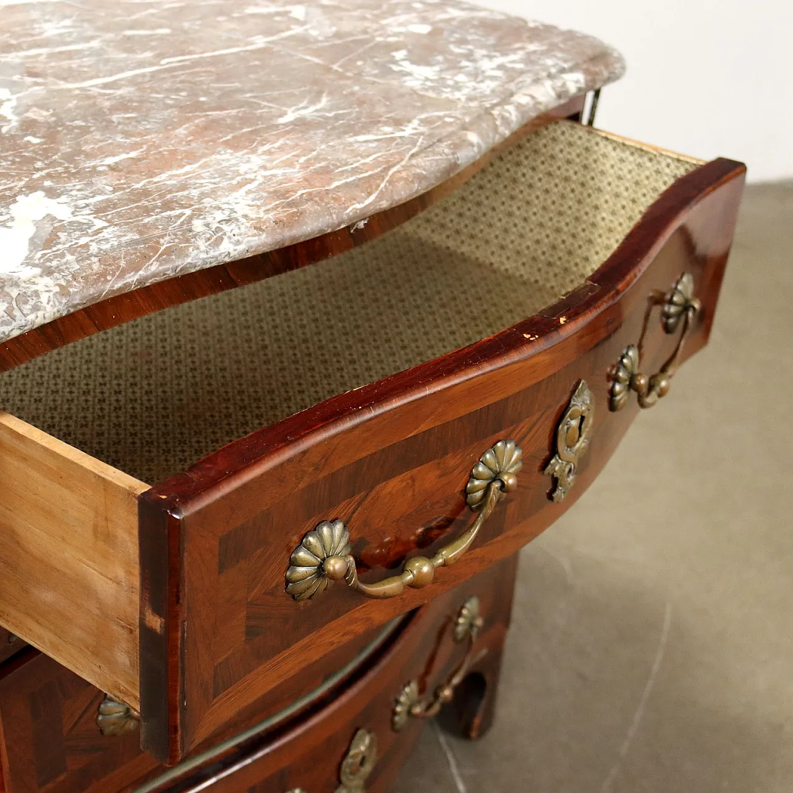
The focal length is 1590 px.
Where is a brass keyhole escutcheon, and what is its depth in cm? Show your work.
Position in the image: (571, 440)
Endpoints: (555, 500), (585, 381)
Apparent size = sqrt((585 - 555)**2 + (500 - 381)**2) = 123 px
Actual size ~ 8.1 cm
Depth = focal length * actual size / apparent size = 1590 * 8.1 / 123 = 104.7 cm
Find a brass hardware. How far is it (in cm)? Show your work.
Position in the image: (416, 570)
Endpoints: (288, 592), (516, 480)
Apparent size = sqrt((516 - 288)**2 + (592 - 480)**2) = 254 px
Actual size ~ 14.9 cm
Depth = focal length * actual size / apparent size = 1590 * 14.9 / 254 = 93.3 cm
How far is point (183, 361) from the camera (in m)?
1.208
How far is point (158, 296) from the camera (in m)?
0.924
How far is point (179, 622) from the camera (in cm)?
80.8
